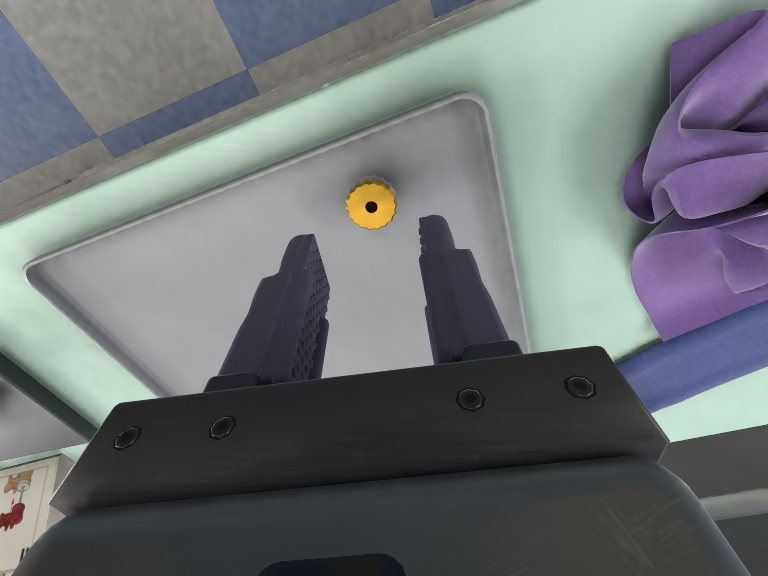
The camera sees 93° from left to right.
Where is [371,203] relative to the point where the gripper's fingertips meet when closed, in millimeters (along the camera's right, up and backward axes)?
(-2, 36, -61)

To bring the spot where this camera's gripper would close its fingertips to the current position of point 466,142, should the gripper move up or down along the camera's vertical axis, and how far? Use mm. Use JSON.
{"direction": "up", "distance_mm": 68}

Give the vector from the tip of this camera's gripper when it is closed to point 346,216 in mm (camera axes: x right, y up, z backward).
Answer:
(-19, 31, -76)

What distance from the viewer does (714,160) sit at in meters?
0.177

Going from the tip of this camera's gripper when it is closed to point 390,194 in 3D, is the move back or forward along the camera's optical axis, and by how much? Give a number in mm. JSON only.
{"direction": "forward", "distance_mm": 44}

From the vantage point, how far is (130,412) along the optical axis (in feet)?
0.229

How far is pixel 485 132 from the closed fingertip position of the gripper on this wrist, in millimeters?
102

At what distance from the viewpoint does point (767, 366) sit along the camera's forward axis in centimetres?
30.9

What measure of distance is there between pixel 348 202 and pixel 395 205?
0.026 metres

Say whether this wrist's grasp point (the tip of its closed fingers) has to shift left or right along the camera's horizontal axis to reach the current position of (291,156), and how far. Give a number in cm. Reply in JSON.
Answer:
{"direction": "left", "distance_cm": 4.7}

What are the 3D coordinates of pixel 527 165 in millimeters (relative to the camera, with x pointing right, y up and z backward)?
(86, 73, -216)

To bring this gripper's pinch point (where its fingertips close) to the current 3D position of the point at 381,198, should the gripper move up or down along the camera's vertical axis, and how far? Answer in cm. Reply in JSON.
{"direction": "up", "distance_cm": 3.5}

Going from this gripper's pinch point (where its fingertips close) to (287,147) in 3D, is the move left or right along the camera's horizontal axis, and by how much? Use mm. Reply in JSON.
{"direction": "left", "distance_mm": 50}

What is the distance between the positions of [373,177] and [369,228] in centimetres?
2.8

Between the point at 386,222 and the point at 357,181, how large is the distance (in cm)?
2.7

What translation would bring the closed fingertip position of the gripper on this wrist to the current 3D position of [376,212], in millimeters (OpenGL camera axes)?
(1, 28, -50)

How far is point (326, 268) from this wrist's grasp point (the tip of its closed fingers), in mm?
104

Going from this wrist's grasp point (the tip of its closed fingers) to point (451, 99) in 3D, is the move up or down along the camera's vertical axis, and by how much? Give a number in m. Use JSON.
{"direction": "up", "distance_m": 0.080}

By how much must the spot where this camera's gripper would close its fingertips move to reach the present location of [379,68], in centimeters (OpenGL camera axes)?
(0.3, 9.9, -3.4)

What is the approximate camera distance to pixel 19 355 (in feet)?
0.990
